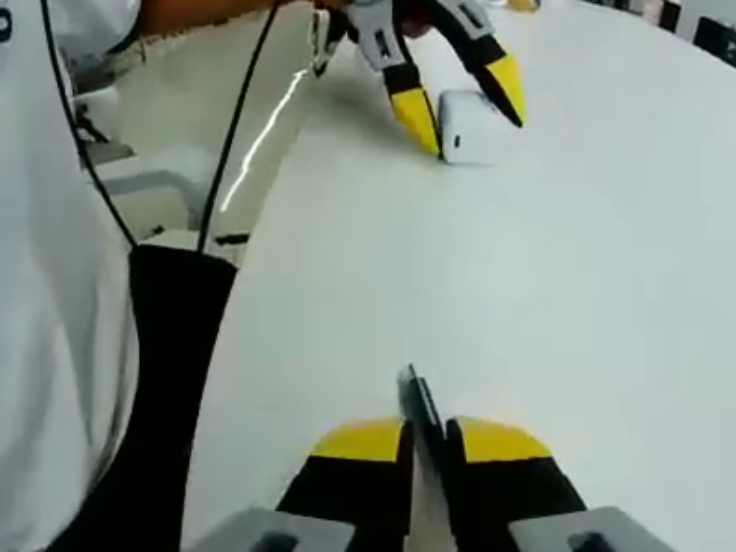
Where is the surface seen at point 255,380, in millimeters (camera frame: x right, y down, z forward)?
(-45, 41, 147)

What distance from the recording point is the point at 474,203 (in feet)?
0.70

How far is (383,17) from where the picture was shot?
0.772 feet

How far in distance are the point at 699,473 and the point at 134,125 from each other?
2.91m

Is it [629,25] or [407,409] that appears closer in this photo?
[407,409]

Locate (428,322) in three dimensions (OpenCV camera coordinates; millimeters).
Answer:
(25, 19, 162)

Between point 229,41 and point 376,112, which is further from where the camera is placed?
point 229,41

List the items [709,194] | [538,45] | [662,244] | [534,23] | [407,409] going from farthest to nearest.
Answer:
[534,23] > [538,45] > [709,194] > [662,244] > [407,409]

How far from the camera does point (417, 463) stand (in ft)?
0.40

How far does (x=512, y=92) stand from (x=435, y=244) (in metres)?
0.13

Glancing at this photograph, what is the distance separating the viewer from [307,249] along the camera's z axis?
194mm

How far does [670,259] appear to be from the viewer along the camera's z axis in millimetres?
175

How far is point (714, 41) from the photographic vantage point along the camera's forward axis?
1.50 m

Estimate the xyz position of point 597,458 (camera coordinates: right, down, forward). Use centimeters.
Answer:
(7.9, 6.8, 11.3)

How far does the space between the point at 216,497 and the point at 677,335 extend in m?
0.21

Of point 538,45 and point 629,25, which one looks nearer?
point 538,45

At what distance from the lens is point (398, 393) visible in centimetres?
14.1

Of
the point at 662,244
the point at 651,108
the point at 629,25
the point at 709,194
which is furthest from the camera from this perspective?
the point at 629,25

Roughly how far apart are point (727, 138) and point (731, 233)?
0.816ft

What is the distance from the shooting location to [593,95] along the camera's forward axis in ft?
1.14

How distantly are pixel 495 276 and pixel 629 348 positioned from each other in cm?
7.2

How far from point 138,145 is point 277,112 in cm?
88.5

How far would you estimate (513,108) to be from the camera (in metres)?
0.23
